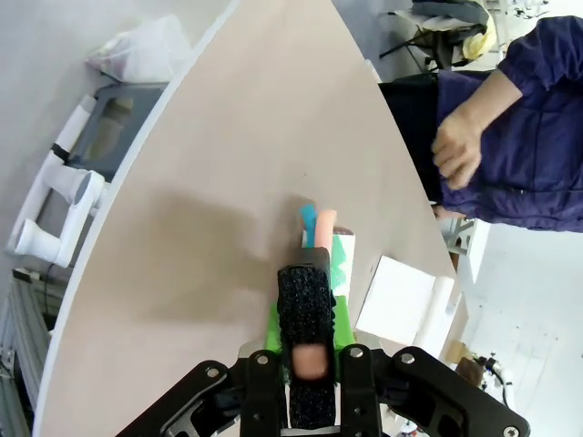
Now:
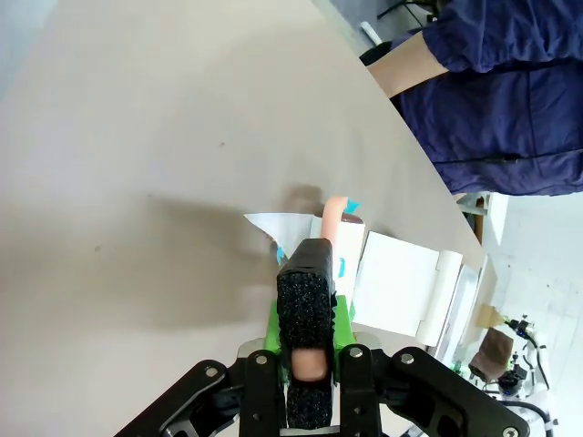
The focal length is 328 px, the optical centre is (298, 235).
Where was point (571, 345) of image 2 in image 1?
[537, 385]
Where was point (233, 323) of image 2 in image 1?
hidden
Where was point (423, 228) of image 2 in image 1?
[417, 258]
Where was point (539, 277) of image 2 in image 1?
[510, 318]
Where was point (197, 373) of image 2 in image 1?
on the gripper
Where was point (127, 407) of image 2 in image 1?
hidden
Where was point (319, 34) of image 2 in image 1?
[371, 96]
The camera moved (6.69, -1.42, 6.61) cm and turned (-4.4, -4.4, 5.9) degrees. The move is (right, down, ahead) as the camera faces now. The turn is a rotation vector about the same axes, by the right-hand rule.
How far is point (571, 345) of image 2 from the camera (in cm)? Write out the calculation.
Same point in image 1: (537, 385)
Lens distortion: too large to triangulate
Depth by eye ≈ 228.8 cm
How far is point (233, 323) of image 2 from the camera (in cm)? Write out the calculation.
Same point in image 1: hidden, so can't triangulate
Depth by eye ≈ 23.1 cm
